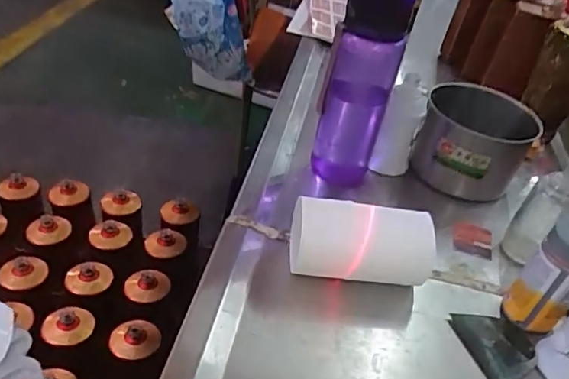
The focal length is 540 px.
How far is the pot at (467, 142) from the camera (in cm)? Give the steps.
Edges: (428, 99), (540, 136)
True size: about 14.9 cm
Size in pixels = sqrt((540 - 428)^2 + (136 - 99)^2) = 118 px
Distance from the camera = focal length * true size / size in pixels = 540 * 14.9 / 118 = 68.2 cm
